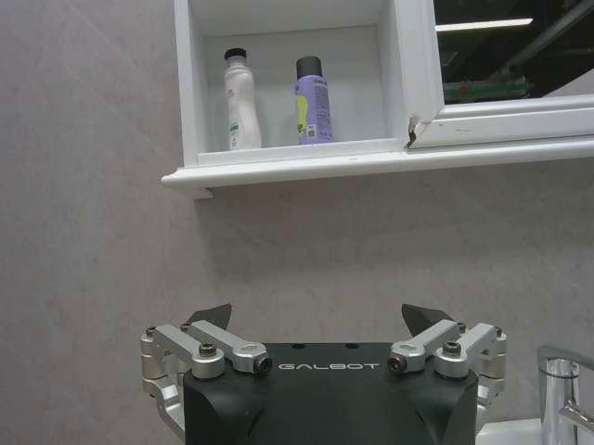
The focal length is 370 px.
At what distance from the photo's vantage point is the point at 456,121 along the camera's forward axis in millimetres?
438

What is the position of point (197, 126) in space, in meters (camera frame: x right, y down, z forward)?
(-0.129, -0.129, 0.466)

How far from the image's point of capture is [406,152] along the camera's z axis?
1.450 feet

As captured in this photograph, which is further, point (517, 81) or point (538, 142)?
point (517, 81)

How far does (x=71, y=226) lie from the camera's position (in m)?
0.554

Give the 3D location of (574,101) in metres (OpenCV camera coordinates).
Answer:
(0.341, -0.155, 0.446)

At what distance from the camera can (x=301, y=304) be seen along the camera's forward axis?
543mm

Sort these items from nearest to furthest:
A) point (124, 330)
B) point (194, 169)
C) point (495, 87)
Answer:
1. point (194, 169)
2. point (495, 87)
3. point (124, 330)

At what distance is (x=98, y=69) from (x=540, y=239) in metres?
0.730

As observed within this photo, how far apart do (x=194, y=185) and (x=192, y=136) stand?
0.066m

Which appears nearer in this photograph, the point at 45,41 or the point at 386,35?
the point at 386,35

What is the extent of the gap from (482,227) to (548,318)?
168mm

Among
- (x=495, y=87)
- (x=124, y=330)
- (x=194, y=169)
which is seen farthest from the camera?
(x=124, y=330)

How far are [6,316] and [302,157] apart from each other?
1.671 feet

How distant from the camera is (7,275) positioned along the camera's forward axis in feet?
1.809

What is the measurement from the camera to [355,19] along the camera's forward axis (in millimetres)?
541

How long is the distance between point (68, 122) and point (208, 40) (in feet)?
0.830

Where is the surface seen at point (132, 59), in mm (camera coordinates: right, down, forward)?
(-259, -262, 567)

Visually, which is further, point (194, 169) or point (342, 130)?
point (342, 130)

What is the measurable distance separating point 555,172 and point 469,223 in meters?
0.156

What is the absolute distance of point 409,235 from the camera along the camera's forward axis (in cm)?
54.7

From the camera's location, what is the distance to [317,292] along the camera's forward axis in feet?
1.783

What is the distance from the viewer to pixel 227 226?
550mm
